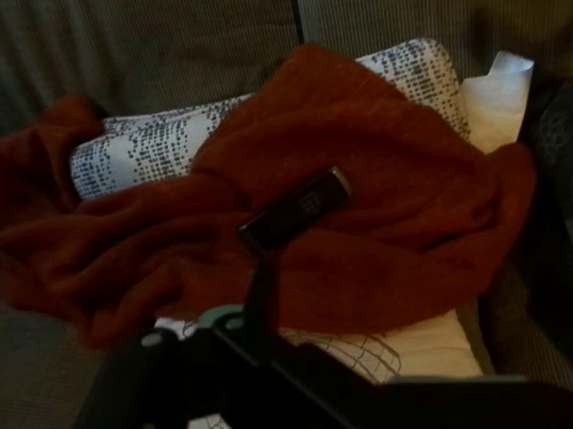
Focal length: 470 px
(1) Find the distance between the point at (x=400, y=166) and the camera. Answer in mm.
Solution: approx. 583 mm
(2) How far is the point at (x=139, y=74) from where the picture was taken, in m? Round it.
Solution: approx. 0.77 m
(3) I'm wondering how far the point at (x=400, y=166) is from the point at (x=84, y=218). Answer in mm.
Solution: approx. 430 mm
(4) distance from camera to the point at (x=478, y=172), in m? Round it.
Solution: approx. 0.59 m
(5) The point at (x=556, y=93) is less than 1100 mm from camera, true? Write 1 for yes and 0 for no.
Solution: 1
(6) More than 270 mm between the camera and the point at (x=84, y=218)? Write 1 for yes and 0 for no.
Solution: 1
